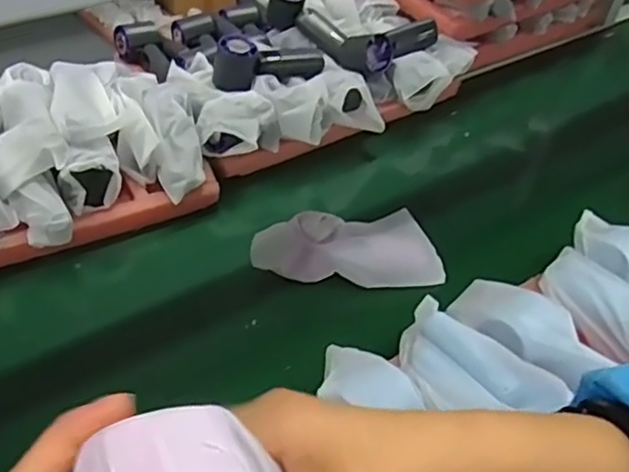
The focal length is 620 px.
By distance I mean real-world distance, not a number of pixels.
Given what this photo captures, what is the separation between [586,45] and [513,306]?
85.9cm

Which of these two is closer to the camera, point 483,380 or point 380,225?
point 483,380

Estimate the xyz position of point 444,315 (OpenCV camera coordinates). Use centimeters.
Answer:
(11.4, 7.1, 56.4)

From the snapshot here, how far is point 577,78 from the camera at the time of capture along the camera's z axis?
4.239 ft

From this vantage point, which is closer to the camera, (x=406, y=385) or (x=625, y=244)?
(x=406, y=385)

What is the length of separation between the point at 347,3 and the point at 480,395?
0.73 m

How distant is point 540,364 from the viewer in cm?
53.6

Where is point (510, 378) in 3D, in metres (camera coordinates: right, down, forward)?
(0.155, 0.115, 0.512)

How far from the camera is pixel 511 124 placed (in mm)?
1285

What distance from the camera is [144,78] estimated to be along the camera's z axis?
81.2cm

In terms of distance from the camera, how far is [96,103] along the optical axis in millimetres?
744

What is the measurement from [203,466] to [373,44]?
0.78 m

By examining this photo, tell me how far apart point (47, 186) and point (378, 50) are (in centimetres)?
48.8

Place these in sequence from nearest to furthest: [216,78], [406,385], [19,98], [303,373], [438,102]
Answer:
1. [406,385]
2. [303,373]
3. [19,98]
4. [216,78]
5. [438,102]

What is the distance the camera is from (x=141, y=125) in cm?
72.2

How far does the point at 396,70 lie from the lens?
901mm

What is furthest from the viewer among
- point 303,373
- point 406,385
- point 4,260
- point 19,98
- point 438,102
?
point 438,102

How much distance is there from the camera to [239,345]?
1.966 ft

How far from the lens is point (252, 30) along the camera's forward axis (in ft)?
3.29

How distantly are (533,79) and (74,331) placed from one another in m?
0.96

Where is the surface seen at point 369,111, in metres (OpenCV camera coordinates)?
(0.070, -0.165, 0.861)

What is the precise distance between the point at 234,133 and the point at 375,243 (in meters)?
0.22
